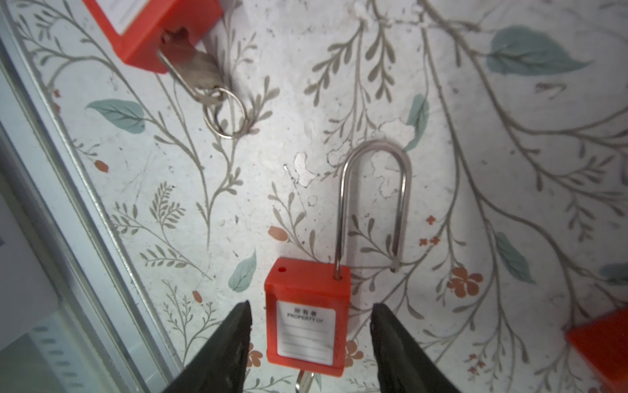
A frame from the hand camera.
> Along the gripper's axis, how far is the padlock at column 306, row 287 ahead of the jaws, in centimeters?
Depth-wise, along the approach, the padlock at column 306, row 287 lies in front of the fingers by 0.7 centimeters.
